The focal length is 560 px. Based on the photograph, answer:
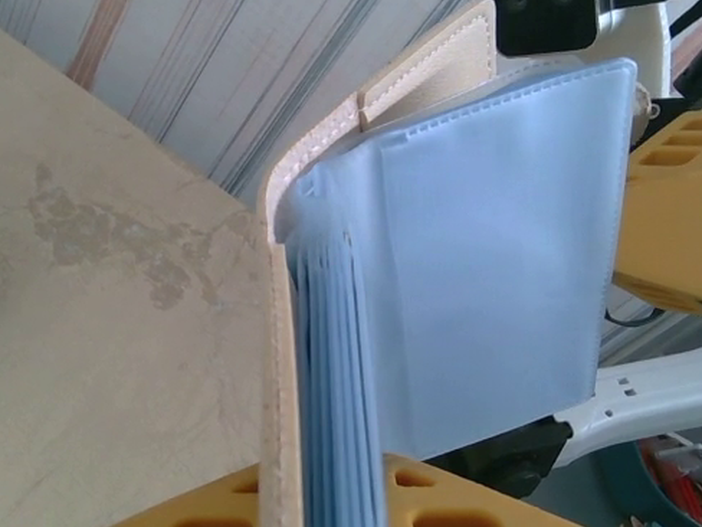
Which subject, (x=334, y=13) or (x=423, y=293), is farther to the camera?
(x=334, y=13)

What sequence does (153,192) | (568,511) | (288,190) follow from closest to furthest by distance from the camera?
1. (288,190)
2. (153,192)
3. (568,511)

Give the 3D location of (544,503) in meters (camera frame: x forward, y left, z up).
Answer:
(0.626, -0.215, -0.267)

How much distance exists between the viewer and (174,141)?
69.5 centimetres

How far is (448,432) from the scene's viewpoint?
5.77 inches

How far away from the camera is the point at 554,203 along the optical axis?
0.123m

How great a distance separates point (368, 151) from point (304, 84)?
575 millimetres

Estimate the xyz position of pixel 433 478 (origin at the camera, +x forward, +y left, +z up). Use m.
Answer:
(0.079, -0.012, -0.031)

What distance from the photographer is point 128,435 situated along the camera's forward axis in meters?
0.366

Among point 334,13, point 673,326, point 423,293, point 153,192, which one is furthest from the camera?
point 673,326

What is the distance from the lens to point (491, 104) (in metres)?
0.111

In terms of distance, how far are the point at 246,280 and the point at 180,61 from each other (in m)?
0.282

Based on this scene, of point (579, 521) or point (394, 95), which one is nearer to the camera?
point (394, 95)

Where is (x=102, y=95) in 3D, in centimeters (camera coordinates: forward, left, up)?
(67.5, 30.5, 20.6)

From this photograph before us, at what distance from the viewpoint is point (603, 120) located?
117mm

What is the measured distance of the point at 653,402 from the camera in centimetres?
43.6

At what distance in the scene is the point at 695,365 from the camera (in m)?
0.460

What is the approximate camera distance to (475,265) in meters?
0.126

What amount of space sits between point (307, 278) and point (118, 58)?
0.670 metres

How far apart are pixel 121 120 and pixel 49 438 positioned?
0.389 meters

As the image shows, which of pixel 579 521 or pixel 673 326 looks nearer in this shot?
pixel 579 521

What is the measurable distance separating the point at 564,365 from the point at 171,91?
2.061ft

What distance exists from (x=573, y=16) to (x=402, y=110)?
12.2 cm
